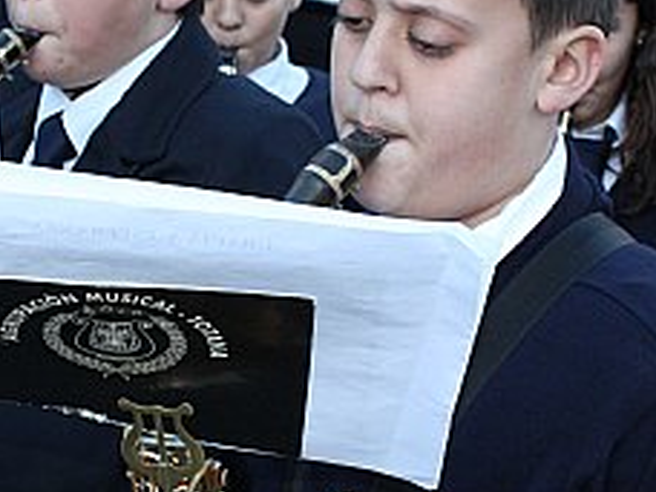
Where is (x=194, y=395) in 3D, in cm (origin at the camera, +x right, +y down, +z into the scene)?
(-12, 13, 179)

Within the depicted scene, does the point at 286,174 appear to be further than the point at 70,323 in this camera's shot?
Yes

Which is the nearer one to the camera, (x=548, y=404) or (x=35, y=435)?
(x=548, y=404)

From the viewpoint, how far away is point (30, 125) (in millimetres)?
3032

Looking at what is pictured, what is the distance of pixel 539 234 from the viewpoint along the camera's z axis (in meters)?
1.95

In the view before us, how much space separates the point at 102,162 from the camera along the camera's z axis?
271cm

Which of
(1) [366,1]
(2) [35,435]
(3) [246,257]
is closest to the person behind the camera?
(3) [246,257]

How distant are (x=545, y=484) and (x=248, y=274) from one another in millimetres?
371

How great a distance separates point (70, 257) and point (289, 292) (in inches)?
7.4

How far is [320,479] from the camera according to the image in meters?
2.01

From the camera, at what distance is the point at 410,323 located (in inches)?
67.6

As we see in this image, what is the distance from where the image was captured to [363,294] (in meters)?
1.69

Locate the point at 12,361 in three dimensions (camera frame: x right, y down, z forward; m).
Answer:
(-0.29, 0.11, 1.81)

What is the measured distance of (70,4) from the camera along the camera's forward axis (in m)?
2.72

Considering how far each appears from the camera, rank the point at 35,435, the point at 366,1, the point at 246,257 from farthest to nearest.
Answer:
the point at 35,435
the point at 366,1
the point at 246,257

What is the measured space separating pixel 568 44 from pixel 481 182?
0.17 meters

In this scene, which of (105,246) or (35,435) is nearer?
(105,246)

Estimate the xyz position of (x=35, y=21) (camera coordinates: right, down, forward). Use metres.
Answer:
(-0.40, -0.31, 2.72)

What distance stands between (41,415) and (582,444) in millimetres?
1012

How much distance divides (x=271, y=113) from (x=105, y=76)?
0.24 m

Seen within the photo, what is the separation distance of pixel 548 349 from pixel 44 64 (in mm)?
1110

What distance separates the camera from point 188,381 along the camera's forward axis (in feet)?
5.82

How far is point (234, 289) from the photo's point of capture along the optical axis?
1662mm
